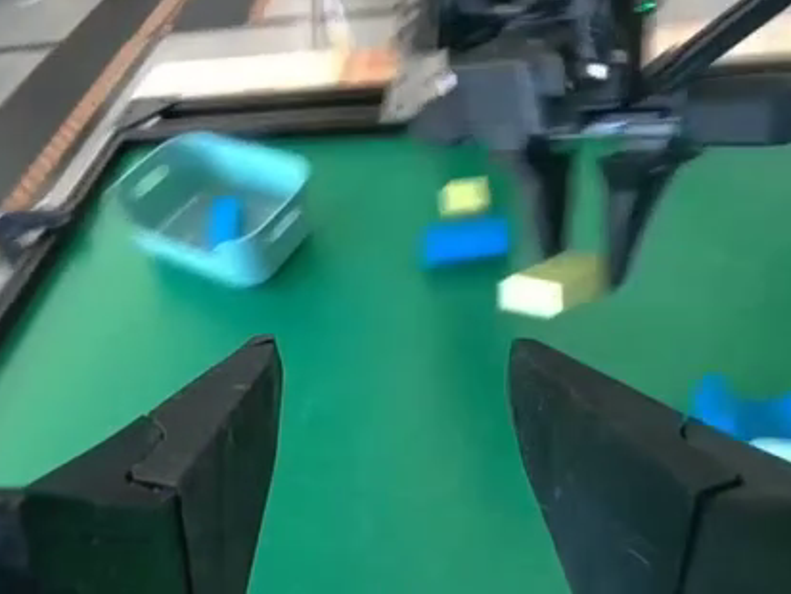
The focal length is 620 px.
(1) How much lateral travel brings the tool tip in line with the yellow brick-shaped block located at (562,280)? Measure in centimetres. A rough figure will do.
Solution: 9cm to the right.
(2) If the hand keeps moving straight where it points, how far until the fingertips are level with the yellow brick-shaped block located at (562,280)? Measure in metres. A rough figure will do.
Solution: Approximately 0.17m.
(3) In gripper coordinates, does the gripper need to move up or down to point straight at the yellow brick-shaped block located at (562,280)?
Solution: Down.
